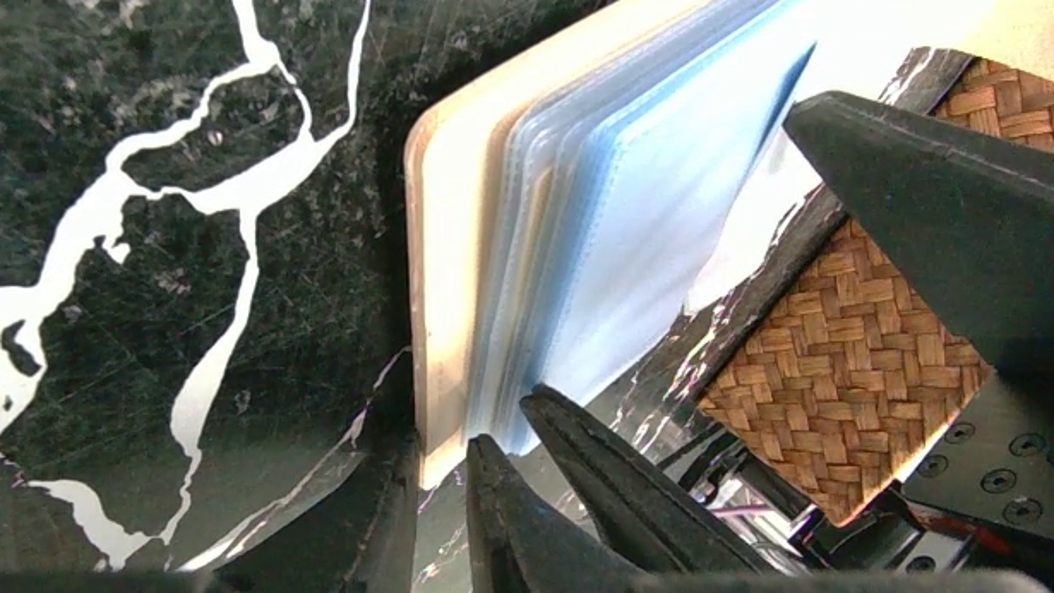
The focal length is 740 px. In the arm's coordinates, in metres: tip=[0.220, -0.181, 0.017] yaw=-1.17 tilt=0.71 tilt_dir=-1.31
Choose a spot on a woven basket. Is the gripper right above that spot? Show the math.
Woven basket: at (849, 381)
Where the gripper would land: (437, 443)
Offset right in the image ≈ 0.180 m
Offset up in the image ≈ -0.113 m, ignoring height (the point only appears above the landing spot because of the viewpoint)
Image right, in the arm's axes = (cos(yaw), sin(yaw)) = (cos(-1.17), sin(-1.17)) = (0.390, -0.921)
Image up, in the arm's axes = (-sin(yaw), cos(yaw)) = (0.921, 0.390)
Move = offset right × image right + offset up × image up = 0.180 × (0.390, -0.921) + (-0.113) × (0.921, 0.390) = (-0.034, -0.210) m
Goal = tip + move = (0.220, -0.181) + (-0.034, -0.210) = (0.186, -0.391) m
Distance to move = √((-0.034)² + (-0.210)²) = 0.213 m
Lined up (within 0.02 m)? 0.213 ≥ 0.02, so no
